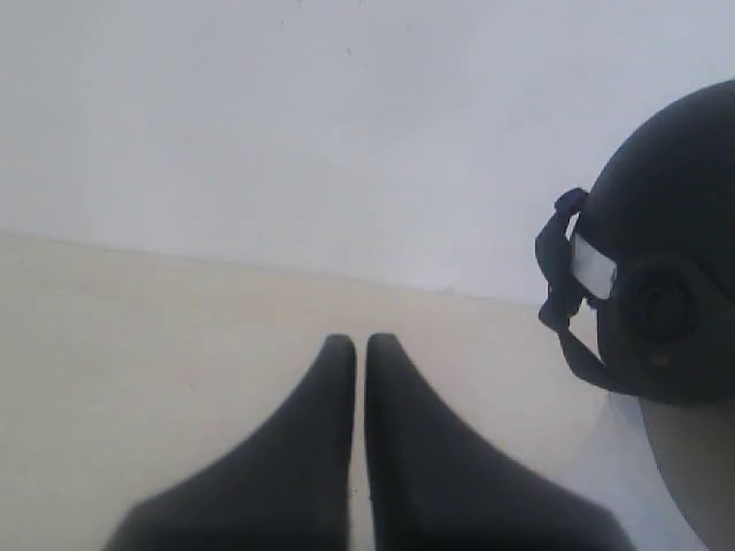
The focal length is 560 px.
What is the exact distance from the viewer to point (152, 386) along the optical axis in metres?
0.51

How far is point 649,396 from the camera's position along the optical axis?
0.25m

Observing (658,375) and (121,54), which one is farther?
(121,54)

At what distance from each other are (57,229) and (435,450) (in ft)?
2.28

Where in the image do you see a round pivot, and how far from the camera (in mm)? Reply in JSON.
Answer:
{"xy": [660, 303], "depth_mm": 248}

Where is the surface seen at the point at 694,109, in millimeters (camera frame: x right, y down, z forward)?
(156, -67, 272)

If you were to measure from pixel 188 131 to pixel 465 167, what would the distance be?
1.067ft

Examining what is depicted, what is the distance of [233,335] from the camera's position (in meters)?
0.60

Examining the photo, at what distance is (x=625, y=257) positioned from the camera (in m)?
0.27

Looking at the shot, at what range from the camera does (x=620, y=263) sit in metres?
0.27

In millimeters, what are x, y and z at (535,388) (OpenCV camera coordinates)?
(198, 161, 658)

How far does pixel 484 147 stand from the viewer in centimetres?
68.3

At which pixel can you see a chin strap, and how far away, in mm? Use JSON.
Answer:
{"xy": [557, 293], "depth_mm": 335}

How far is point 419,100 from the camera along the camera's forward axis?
641 millimetres

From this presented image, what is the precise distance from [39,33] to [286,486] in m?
0.62

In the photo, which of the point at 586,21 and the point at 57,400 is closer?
the point at 57,400

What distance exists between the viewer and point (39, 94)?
0.58m

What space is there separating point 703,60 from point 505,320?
0.39 metres
